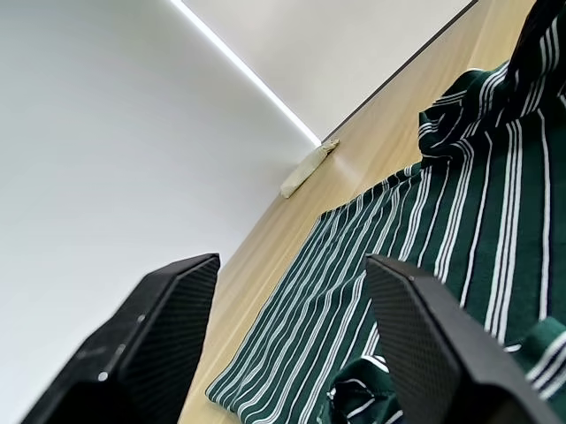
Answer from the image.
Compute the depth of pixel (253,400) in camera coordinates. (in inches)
10.1 inches

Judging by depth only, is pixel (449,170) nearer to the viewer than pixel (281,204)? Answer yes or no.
yes

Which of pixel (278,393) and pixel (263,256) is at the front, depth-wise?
pixel (278,393)

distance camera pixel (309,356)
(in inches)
9.5 inches

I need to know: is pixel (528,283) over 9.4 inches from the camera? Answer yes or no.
no

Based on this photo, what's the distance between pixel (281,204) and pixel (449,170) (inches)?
23.7 inches

